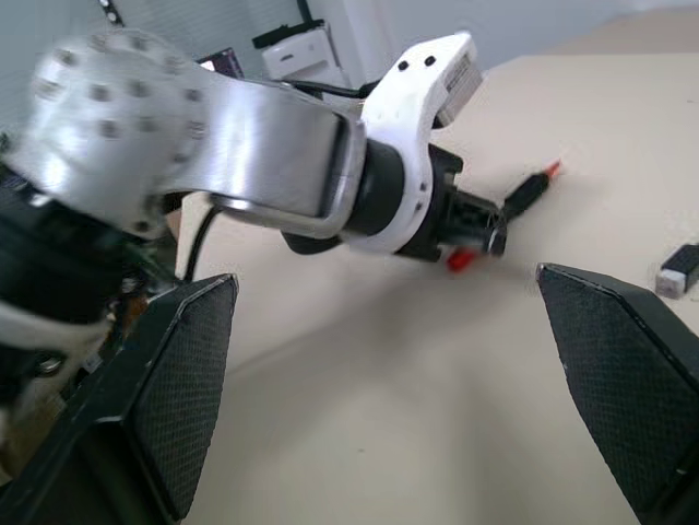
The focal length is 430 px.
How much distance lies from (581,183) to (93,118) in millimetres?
301

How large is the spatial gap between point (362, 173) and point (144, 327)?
128mm

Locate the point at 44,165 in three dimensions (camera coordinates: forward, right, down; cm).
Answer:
(14.7, -10.3, -3.3)

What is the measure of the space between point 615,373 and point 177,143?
0.15 meters

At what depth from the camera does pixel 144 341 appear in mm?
66

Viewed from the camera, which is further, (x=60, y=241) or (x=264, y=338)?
(x=264, y=338)

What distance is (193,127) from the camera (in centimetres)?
15.7

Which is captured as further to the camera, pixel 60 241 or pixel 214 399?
pixel 60 241

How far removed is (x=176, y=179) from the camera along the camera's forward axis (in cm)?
16.2

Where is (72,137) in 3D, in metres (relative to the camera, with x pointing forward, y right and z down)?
(0.145, -0.092, -0.042)

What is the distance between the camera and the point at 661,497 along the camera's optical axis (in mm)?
64

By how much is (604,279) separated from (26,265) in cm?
18.3

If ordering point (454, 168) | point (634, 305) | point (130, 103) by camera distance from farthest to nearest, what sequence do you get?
point (454, 168) → point (130, 103) → point (634, 305)

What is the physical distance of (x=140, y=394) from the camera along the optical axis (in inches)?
2.29

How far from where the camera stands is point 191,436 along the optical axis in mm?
72

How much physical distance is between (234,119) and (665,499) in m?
0.16

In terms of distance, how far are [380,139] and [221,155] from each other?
81 millimetres

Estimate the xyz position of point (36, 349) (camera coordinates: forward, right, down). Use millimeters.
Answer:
(170, -122, 35)

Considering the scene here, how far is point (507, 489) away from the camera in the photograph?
0.467ft

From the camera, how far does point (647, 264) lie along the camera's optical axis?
0.22 m

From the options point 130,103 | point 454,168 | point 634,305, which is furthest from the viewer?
point 454,168

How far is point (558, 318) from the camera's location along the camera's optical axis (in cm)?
9.4

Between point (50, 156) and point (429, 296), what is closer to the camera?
point (50, 156)
